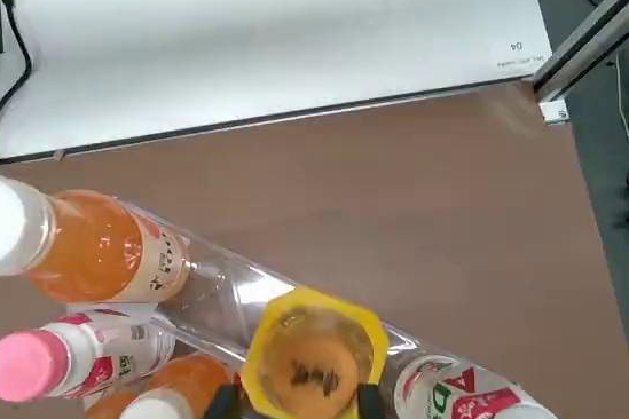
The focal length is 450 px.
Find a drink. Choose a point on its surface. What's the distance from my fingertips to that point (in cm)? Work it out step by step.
Where the fingertips would meet: pixel (300, 401), depth: about 15.6 cm
Drink: pixel (87, 250), depth: about 22.0 cm
Ahead = object depth - fingertip depth = 22.0 - 15.6 = 6.4 cm
Right of the fingertips: about -11.0 cm
Down from the fingertips: about -5.2 cm
Total distance = sqrt(ahead^2 + right^2 + down^2) = sqrt(6.4^2 + (-11.0)^2 + (-5.2)^2) = 13.7 cm
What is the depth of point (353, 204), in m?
0.575
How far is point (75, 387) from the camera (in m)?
0.287
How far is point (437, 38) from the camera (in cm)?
61.7
